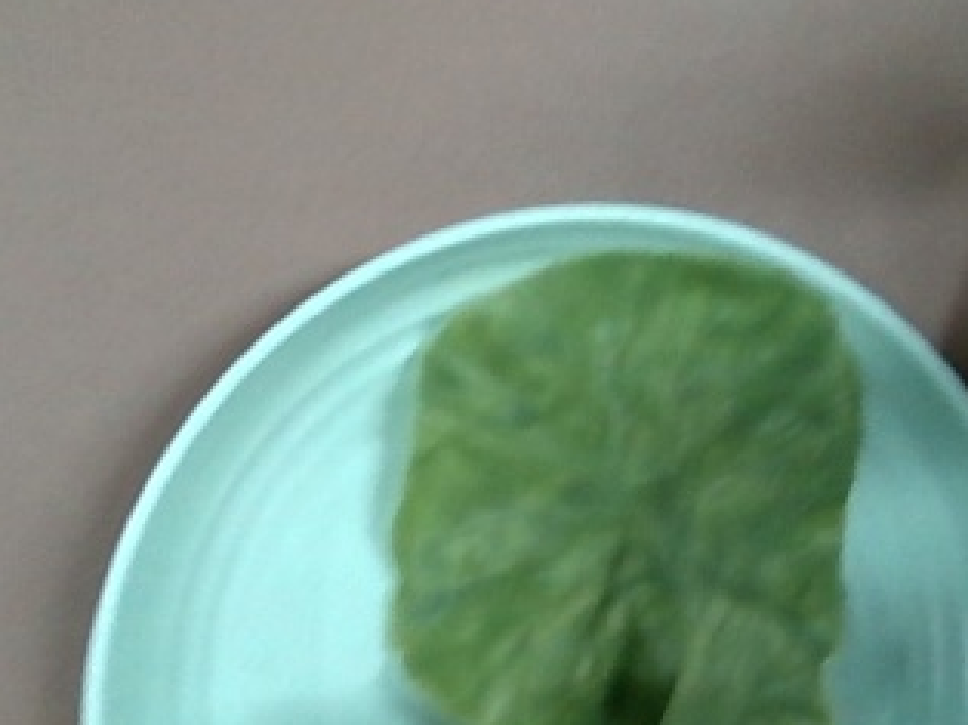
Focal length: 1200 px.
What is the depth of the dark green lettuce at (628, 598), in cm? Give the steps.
Physical size ≈ 10.0 cm
Opposite edges: (396, 574), (844, 621)
Size in the image = √((844 - 396)² + (621 - 574)²) = 450 px
Distance from the camera = focal length × physical size / size in the image = 1200 × 10.0 / 450 = 26.7 cm
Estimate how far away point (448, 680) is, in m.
0.240
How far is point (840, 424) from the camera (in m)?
0.257
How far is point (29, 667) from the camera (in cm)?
23.8
